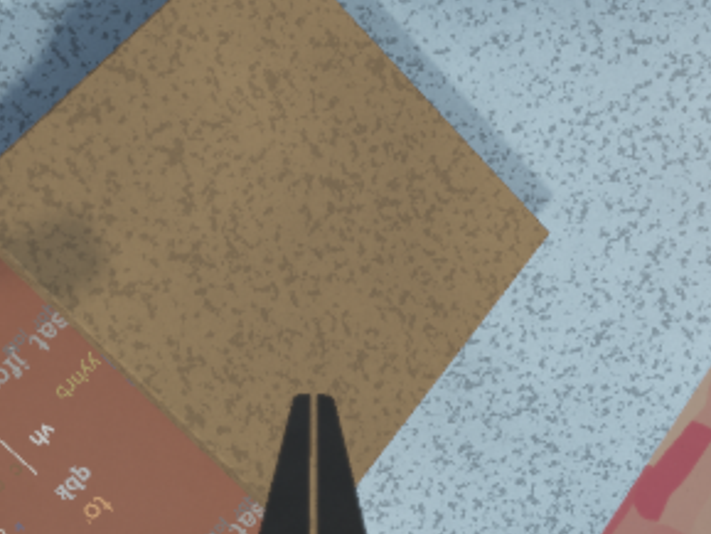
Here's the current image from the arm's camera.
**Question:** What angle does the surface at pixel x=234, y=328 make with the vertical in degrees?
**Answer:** about 61°

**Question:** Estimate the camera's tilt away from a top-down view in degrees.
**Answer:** about 18°

